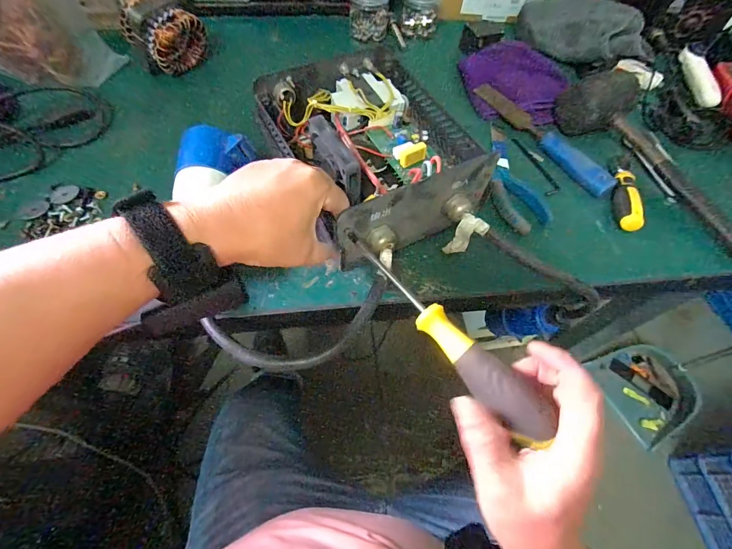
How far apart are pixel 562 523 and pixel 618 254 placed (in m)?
0.324

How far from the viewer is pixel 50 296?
180 millimetres

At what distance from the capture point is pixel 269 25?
0.598 m

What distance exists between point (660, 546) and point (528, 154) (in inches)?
50.73

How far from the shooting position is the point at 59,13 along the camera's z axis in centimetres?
46.5

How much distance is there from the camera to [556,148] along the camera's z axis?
0.455 metres

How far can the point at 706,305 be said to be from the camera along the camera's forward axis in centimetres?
129.2

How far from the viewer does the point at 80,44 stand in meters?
0.497

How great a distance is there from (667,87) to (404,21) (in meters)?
0.437

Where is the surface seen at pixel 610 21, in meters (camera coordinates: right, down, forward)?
(0.381, -0.393, 0.554)

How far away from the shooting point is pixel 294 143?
397 mm

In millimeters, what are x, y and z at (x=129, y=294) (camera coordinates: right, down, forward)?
(-134, 11, 202)

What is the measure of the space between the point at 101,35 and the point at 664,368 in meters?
1.612

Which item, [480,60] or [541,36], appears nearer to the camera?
[480,60]

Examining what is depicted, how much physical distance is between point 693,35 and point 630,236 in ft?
1.442

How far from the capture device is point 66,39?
0.476 metres

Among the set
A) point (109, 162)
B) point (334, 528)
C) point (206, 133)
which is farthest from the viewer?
point (109, 162)

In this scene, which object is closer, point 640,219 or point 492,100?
point 640,219

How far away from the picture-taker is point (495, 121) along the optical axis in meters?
0.496

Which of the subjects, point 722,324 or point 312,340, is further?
point 722,324

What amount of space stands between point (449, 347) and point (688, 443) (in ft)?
4.206

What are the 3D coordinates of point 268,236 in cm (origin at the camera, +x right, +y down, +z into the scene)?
(-6.5, -2.5, 23.7)

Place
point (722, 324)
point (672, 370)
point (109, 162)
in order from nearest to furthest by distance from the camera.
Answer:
point (109, 162)
point (672, 370)
point (722, 324)
